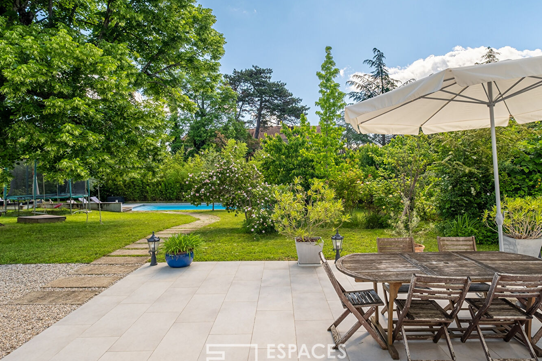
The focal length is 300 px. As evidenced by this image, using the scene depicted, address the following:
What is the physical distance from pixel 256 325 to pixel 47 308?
9.23 ft

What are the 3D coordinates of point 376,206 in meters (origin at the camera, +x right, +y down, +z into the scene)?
(3.57, 0.89, 10.00)

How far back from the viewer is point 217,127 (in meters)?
23.3

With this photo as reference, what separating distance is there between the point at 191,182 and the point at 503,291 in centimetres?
812

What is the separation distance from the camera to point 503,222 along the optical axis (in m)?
4.60

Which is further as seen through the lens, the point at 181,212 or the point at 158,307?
the point at 181,212

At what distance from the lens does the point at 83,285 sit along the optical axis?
4.83 metres

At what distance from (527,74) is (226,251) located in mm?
5784

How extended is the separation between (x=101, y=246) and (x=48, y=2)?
720 cm

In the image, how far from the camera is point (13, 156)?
7.97 metres

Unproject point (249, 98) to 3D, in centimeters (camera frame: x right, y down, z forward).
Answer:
(-194, -745, 2740)

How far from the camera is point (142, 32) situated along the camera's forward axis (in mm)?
10409

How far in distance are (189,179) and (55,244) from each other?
3.65 metres

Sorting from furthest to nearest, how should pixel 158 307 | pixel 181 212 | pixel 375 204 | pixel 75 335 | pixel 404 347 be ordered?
pixel 181 212, pixel 375 204, pixel 158 307, pixel 75 335, pixel 404 347

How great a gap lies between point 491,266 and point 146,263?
561cm

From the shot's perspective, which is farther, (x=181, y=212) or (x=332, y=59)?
(x=181, y=212)

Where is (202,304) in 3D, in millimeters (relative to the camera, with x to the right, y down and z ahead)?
(-859, 1559, 3863)

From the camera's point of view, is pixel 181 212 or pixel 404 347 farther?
pixel 181 212

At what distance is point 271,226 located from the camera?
8387 millimetres

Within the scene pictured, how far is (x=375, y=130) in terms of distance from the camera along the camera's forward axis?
4.33 meters

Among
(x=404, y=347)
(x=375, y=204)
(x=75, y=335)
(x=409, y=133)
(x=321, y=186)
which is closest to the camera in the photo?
(x=404, y=347)

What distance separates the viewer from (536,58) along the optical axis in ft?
8.19

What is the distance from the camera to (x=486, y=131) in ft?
20.6
